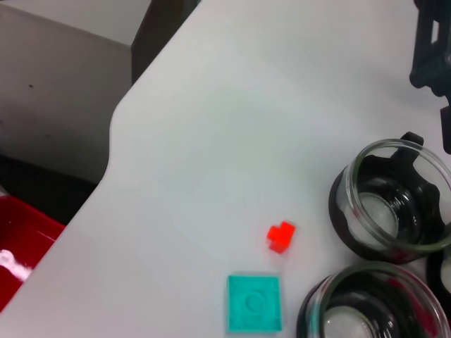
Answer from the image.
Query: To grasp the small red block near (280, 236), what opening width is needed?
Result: ~16 mm
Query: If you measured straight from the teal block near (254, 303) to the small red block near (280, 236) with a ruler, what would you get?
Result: ~45 mm
